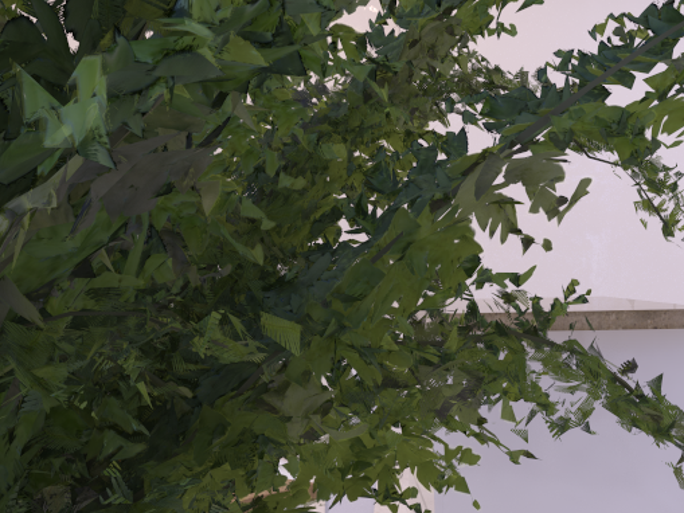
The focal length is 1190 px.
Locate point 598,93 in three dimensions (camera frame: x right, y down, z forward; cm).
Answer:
(5, -3, 22)

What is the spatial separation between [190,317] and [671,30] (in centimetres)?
10

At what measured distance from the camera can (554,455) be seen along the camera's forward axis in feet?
9.54

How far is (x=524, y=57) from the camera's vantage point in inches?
245

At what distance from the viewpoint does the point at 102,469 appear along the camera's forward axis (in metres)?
0.21

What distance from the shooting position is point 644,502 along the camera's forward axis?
2906mm

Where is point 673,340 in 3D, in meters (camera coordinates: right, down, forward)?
(0.80, 0.20, 2.91)

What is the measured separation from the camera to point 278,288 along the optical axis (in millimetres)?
215

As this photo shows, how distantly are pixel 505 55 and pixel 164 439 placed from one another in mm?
6179

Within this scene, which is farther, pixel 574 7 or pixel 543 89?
pixel 574 7

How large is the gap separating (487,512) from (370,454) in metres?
2.74

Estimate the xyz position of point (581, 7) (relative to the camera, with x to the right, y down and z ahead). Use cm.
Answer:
(124, -130, 623)

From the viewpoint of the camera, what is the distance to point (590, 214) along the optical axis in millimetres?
6217

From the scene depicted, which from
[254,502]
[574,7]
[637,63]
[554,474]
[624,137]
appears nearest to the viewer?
[624,137]

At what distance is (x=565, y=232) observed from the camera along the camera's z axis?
6.22 m

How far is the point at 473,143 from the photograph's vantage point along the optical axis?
6.22m

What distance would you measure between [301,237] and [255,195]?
0.05 metres

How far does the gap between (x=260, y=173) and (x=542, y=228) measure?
603cm

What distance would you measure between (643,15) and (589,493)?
2.80 m

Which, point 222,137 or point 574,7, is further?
point 574,7

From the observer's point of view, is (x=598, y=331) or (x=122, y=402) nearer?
(x=122, y=402)

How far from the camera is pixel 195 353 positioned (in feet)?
0.71

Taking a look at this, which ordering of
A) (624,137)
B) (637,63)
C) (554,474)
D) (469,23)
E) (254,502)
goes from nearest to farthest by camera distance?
(624,137)
(637,63)
(254,502)
(469,23)
(554,474)
